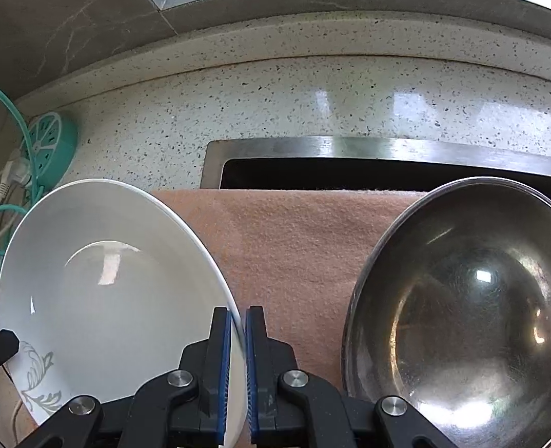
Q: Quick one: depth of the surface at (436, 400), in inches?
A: 5.2 in.
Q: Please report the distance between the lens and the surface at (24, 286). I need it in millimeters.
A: 157 mm.
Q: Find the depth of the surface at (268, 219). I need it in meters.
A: 0.221 m.
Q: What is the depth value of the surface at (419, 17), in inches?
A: 8.5 in.
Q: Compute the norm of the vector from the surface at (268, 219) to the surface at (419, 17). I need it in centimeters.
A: 22.5 cm.
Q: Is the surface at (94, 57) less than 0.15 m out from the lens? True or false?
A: False.
